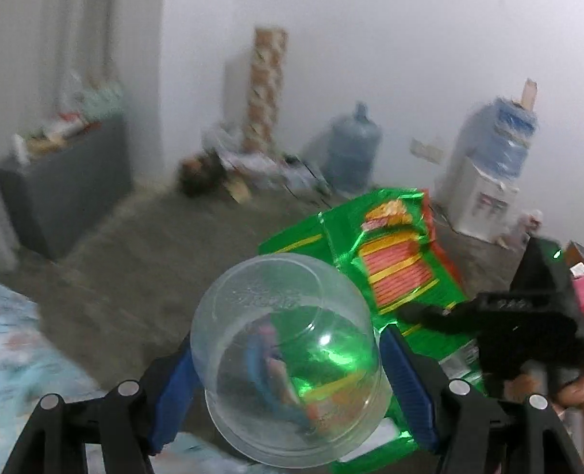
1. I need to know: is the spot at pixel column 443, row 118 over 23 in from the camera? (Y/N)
Y
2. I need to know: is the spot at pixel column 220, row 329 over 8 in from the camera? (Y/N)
N
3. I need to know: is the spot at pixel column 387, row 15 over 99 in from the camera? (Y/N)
N
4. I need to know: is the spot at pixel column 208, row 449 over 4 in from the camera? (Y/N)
Y
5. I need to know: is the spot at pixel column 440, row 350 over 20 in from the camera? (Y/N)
N
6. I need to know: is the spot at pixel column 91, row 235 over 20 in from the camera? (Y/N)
Y
